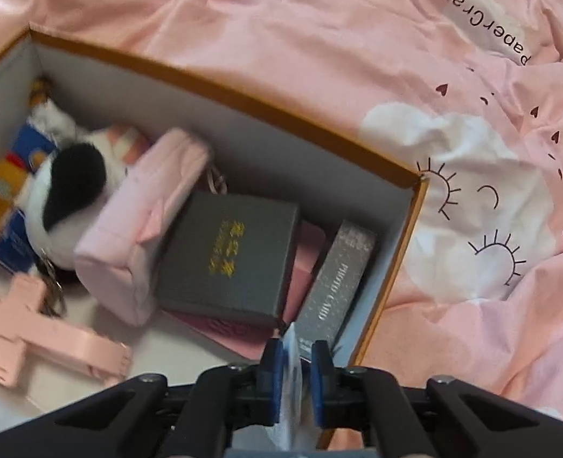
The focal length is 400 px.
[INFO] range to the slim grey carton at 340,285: 229 mm
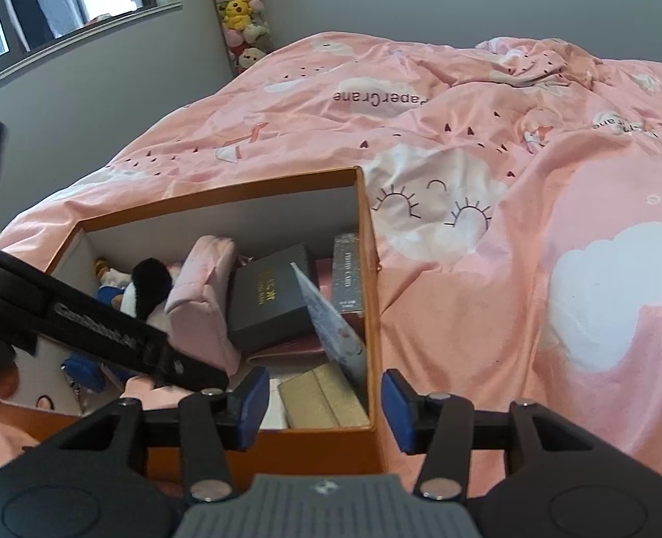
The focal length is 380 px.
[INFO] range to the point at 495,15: 1531 mm
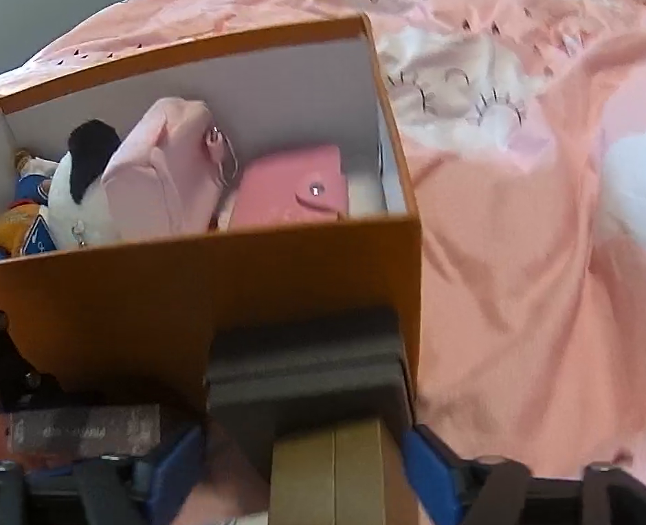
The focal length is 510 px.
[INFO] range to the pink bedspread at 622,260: 252 mm
